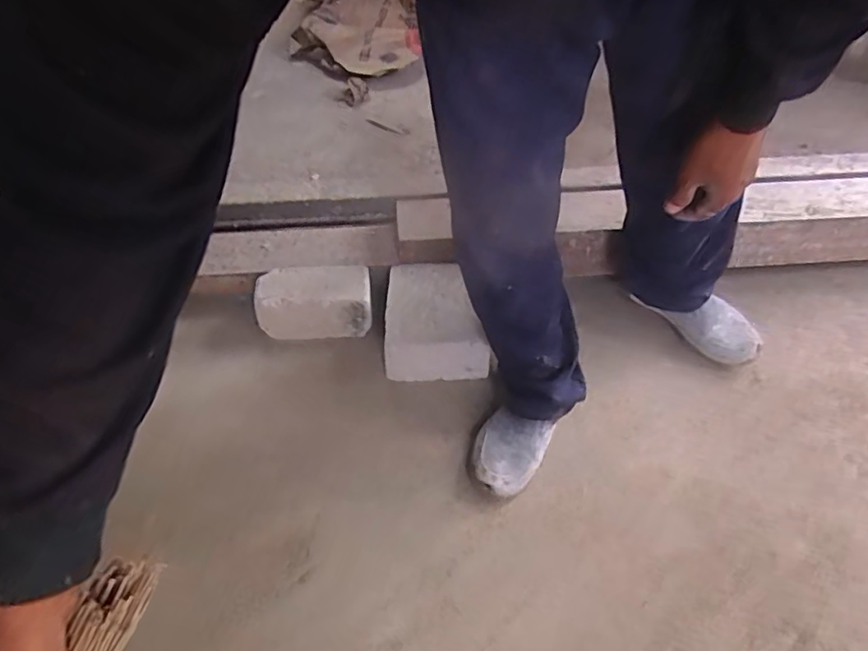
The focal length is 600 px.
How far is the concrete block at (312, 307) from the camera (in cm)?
108.7
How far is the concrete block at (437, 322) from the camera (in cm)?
105.8
